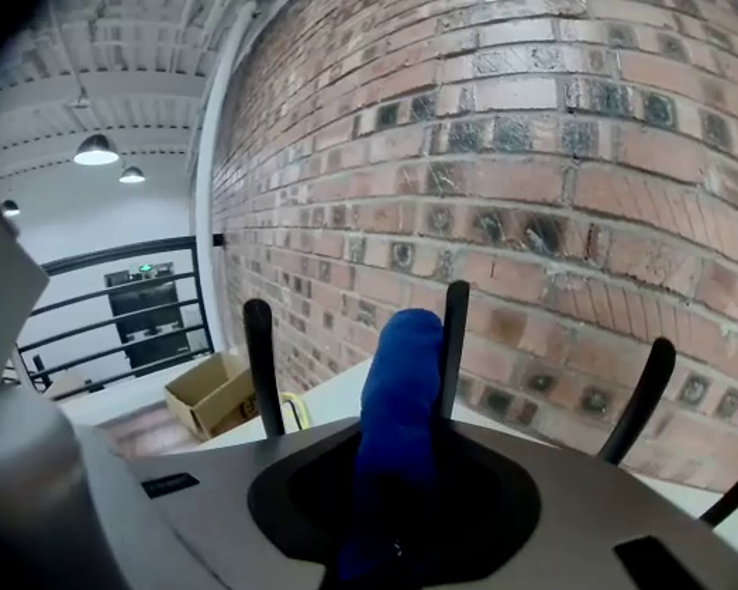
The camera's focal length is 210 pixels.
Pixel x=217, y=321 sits 121 cm from the camera.
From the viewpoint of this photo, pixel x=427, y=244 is 30 cm away.
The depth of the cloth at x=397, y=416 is 8 cm.
